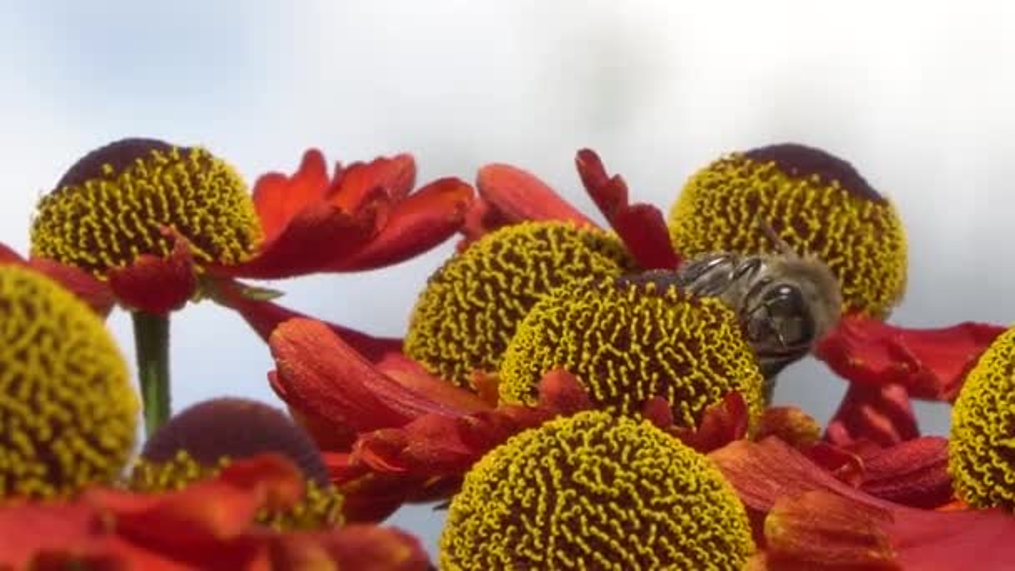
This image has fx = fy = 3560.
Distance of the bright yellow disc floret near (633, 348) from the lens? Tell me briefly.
I'd say 21.0cm.
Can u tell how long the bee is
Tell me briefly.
Maybe 1.3cm.
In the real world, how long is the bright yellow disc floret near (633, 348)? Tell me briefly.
Looks like 1.5cm.
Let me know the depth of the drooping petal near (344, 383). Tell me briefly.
The depth is 21.1cm.
